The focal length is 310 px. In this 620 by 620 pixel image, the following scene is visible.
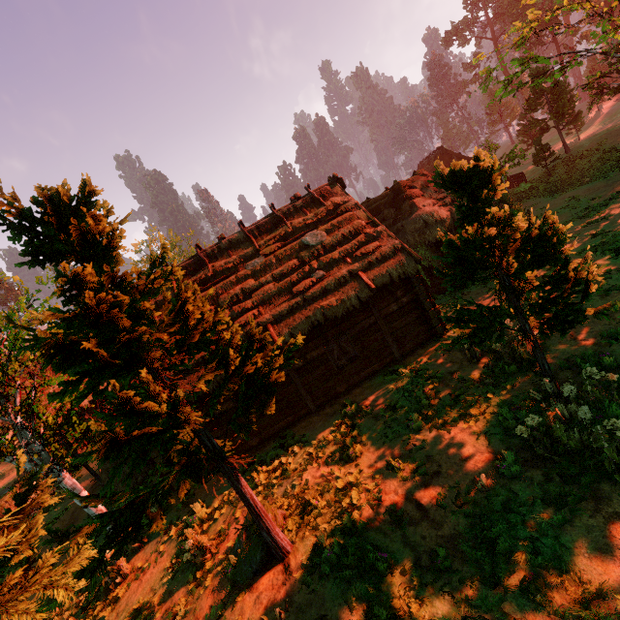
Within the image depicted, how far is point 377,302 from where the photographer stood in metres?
12.2

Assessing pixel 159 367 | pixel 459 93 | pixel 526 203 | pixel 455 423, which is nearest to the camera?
pixel 159 367

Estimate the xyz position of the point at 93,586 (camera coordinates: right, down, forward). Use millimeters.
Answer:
(-3350, 4280, 4797)

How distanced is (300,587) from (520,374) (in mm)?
7746

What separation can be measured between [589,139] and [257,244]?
37493mm

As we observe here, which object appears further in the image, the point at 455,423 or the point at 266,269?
the point at 266,269

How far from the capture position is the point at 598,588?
427 cm

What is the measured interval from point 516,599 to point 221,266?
42.6 feet

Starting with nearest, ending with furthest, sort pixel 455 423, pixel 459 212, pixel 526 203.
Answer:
1. pixel 459 212
2. pixel 455 423
3. pixel 526 203

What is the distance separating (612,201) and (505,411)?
57.8 feet

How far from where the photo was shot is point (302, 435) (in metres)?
11.0

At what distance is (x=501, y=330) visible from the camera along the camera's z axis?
7.63m

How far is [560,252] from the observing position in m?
5.91

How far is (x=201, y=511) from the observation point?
31.9 ft

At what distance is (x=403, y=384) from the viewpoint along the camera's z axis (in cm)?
1098

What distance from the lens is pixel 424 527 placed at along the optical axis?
247 inches

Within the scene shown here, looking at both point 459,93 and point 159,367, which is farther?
point 459,93

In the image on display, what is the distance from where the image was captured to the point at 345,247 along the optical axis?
12.7 m

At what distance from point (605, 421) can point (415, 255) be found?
7565mm

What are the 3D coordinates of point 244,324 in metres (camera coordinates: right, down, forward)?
(-2.51, 0.54, 11.90)

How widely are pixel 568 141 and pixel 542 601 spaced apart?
55402 mm

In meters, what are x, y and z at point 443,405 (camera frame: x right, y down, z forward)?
(4.03, 2.89, 9.38)

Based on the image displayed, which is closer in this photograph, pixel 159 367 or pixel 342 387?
pixel 159 367
